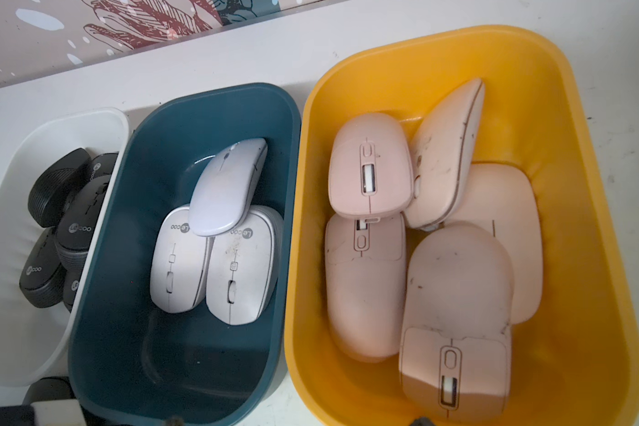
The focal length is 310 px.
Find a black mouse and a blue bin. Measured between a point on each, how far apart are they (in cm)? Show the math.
Black mouse: at (78, 222), depth ≈ 27.3 cm
Blue bin: at (154, 365), depth ≈ 27.0 cm
Difference in the image plane ≈ 13.6 cm
Depth difference = 27.3 - 27.0 = 0.3 cm
Straight-line distance = sqrt(difference in the image plane^2 + depth difference^2) = sqrt(13.6^2 + 0.3^2) = 13.6 cm
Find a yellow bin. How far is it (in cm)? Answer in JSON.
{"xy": [568, 416], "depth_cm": 15.1}
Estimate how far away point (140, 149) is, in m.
0.284
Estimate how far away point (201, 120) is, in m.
0.288
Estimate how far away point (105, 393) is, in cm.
21.9
